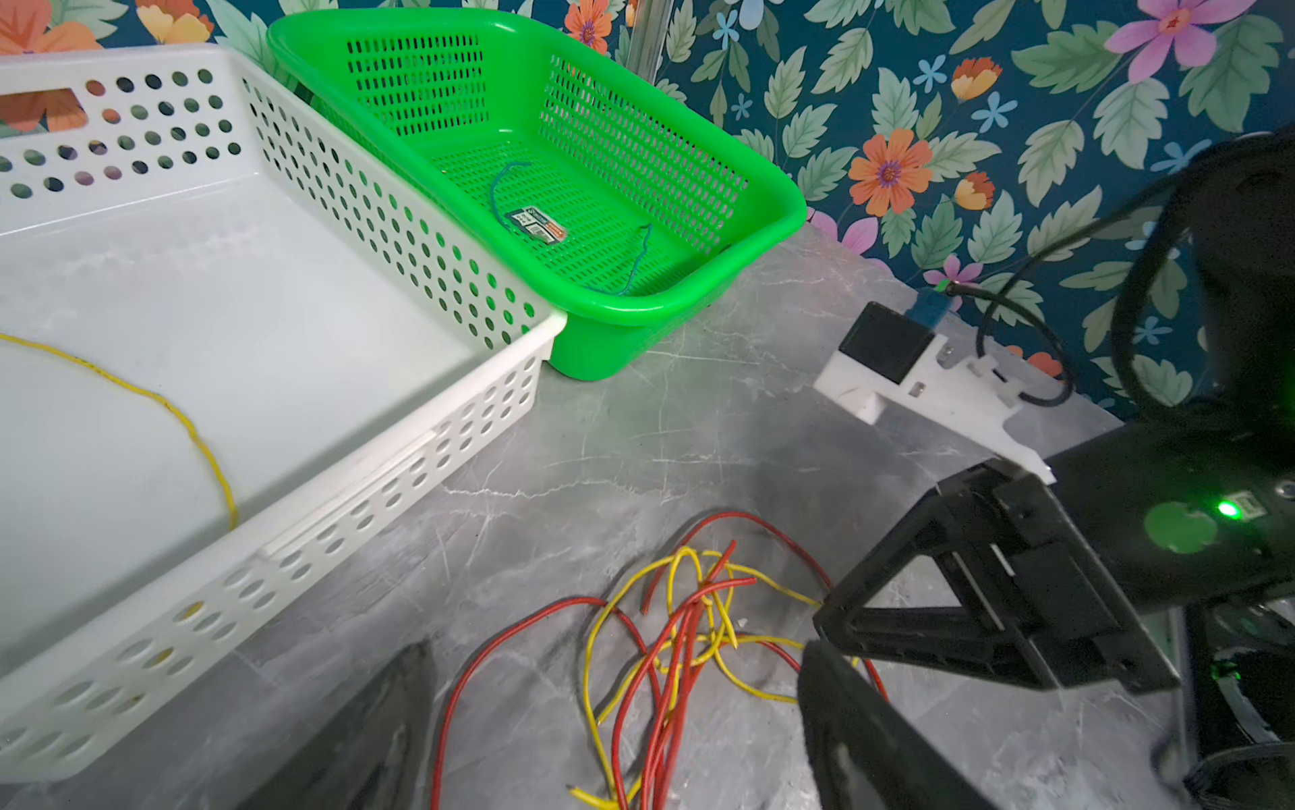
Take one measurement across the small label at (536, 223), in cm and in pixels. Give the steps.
True size ≈ 5.6 cm
Edges: (516, 210), (563, 241)
Apparent size = √((563 - 516)² + (241 - 210)²) = 56 px
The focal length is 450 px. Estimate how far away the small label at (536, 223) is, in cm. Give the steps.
Distance from the camera = focal length · true size / apparent size = 450 · 5.6 / 56 = 45.0 cm
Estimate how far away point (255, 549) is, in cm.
14.8
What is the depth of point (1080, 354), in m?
0.51
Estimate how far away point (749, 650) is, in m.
0.24
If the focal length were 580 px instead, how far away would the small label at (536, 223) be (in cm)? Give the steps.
Distance from the camera = focal length · true size / apparent size = 580 · 5.6 / 56 = 58.0 cm
